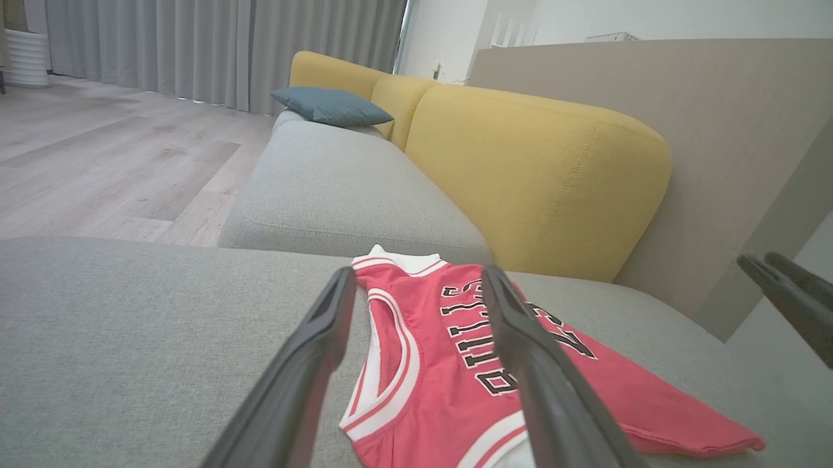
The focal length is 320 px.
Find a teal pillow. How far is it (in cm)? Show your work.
Position in the image: (336, 108)
Edge pixels: (273, 97), (391, 116)
Size in the image = √((391 − 273)² + (116 − 97)²) = 120 px
True size ≈ 62.6 cm
Depth = focal length × true size / size in the image = 320 × 62.6 / 120 = 166.9 cm
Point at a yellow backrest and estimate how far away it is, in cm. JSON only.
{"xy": [550, 168], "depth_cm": 66.2}
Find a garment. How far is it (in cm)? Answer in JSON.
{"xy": [435, 413], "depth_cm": 23.4}
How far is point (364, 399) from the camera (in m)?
0.238
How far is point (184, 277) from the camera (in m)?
0.326
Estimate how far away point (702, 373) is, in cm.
40.7
